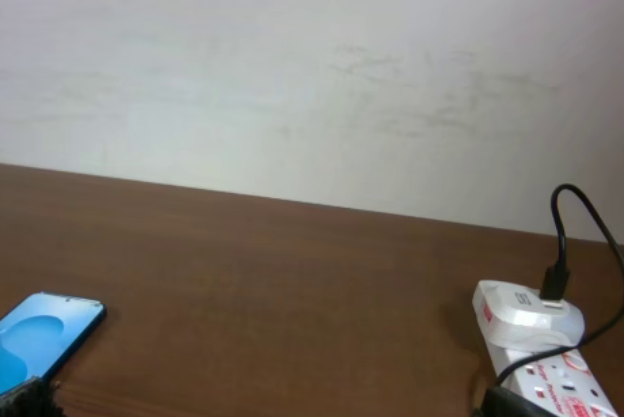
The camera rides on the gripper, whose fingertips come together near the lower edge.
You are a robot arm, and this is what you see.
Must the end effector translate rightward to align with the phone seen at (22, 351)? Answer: no
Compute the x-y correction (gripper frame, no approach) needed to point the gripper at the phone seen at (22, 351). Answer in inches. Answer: The gripper should go 7.4 in to the left and 5.5 in down.
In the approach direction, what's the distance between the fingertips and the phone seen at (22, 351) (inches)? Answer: About 7.6 in along the axis.
